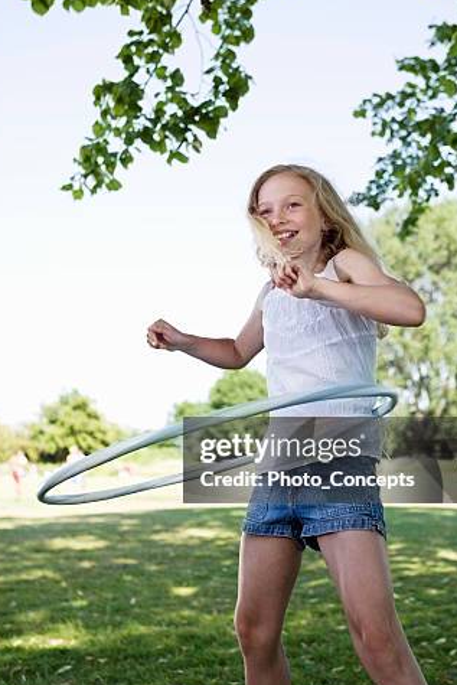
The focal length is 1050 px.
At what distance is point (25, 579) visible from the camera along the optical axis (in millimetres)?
10277

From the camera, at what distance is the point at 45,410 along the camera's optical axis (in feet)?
112

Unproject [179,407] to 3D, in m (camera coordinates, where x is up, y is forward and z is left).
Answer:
(-2.13, 34.68, 1.61)

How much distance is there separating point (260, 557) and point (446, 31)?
5.74 m

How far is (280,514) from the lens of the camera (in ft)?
10.2

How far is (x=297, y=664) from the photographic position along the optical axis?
594 centimetres

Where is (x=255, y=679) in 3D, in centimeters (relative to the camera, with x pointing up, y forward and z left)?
(-103, 323, -8)

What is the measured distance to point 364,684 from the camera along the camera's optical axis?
17.8ft

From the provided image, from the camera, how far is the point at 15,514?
67.2 feet

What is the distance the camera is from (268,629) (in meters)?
3.16

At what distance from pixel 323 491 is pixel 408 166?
19.0 ft

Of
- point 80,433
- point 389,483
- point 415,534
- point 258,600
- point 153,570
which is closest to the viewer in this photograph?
point 258,600

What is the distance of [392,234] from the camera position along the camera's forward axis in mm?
38999

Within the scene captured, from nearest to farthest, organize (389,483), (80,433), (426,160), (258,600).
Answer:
(258,600) → (389,483) → (426,160) → (80,433)

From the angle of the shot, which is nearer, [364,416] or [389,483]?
[364,416]

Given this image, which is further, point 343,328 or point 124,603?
point 124,603

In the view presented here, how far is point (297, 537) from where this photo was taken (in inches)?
123

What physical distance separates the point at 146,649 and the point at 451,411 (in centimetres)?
3339

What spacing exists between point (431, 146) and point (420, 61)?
1.14 m

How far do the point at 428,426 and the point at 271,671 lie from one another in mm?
30512

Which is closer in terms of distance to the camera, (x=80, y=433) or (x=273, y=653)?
(x=273, y=653)

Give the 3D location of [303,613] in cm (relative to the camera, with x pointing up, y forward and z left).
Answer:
(-197, 768, -55)

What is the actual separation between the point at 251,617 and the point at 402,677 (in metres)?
0.49
